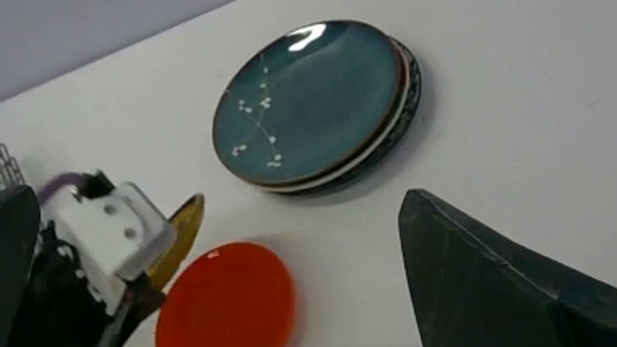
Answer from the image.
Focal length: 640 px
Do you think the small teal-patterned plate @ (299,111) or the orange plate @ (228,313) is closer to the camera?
orange plate

